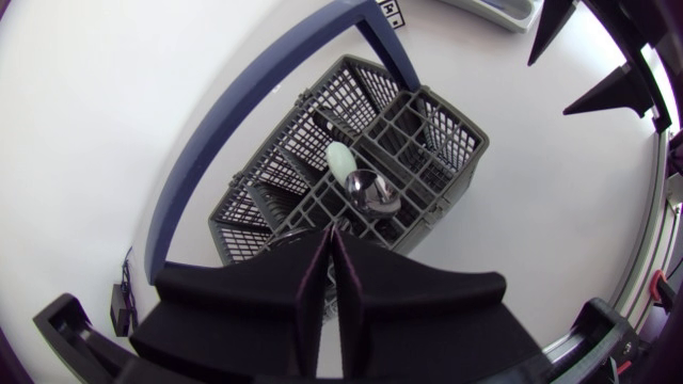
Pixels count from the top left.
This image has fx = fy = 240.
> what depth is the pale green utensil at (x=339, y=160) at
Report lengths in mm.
That's 120 mm.
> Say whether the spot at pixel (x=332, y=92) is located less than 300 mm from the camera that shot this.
yes
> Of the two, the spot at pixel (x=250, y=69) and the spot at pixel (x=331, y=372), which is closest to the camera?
The closer one is the spot at pixel (x=250, y=69).
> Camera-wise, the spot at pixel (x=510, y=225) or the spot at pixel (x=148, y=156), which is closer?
the spot at pixel (x=510, y=225)
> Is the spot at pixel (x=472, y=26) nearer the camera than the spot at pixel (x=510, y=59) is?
no
